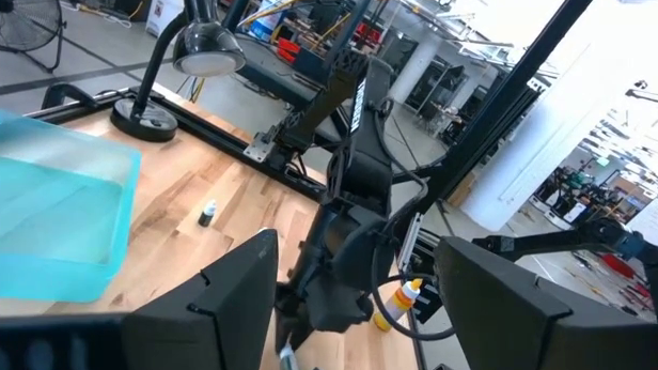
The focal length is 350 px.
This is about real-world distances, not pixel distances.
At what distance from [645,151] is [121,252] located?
5407 millimetres

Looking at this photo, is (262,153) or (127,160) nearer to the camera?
(127,160)

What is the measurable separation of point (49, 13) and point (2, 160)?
91.32 inches

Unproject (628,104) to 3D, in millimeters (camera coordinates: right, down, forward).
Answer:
(3610, -972, 4131)

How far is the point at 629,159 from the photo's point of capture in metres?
4.135

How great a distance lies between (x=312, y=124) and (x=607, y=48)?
372.3 cm

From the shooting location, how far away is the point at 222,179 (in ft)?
2.329

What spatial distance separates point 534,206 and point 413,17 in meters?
3.074

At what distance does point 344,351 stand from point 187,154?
1.631ft

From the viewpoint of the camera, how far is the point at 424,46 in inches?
186.35

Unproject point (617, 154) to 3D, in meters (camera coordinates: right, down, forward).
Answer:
(3.545, -0.374, 4.204)

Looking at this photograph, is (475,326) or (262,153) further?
(262,153)

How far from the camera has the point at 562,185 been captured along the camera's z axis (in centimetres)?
455.4

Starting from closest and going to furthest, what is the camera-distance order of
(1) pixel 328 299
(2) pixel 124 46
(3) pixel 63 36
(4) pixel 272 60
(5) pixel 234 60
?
(1) pixel 328 299, (5) pixel 234 60, (4) pixel 272 60, (3) pixel 63 36, (2) pixel 124 46

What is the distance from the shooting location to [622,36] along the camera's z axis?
3117 millimetres

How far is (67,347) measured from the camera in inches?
1.39

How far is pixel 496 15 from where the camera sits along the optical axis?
4371 millimetres

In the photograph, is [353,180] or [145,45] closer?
[353,180]

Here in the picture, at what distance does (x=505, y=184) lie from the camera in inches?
141.07

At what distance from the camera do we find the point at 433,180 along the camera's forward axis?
756mm

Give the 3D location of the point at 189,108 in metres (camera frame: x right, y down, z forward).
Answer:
(-0.360, -0.197, 0.891)

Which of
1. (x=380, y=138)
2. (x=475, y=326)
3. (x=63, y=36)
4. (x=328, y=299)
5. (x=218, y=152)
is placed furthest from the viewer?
(x=63, y=36)

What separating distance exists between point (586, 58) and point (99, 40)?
14.448 feet
